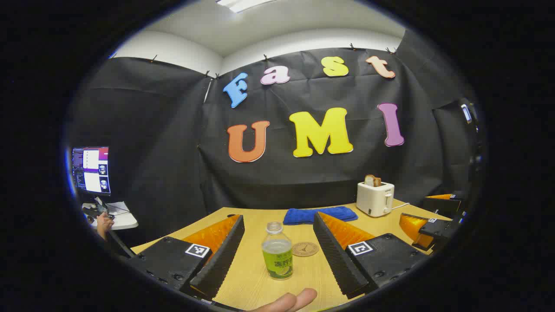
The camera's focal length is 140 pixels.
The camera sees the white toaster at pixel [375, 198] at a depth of 463 millimetres.
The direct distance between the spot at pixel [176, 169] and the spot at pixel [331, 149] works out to 988 millimetres.
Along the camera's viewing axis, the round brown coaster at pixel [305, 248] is 333 millimetres out.
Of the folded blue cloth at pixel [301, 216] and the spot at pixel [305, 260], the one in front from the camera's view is the spot at pixel [305, 260].
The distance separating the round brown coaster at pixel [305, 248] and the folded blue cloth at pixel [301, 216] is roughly 244 millimetres.
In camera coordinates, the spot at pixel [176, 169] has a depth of 752 millimetres.
